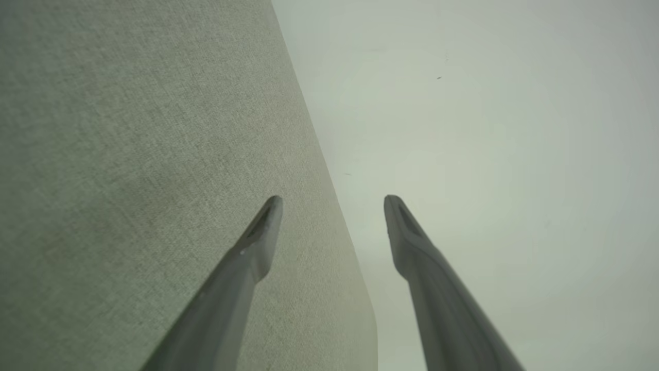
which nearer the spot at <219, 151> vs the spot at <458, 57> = The spot at <219, 151>.
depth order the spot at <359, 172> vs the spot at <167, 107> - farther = The spot at <359, 172>.
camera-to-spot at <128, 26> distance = 12.7 cm.
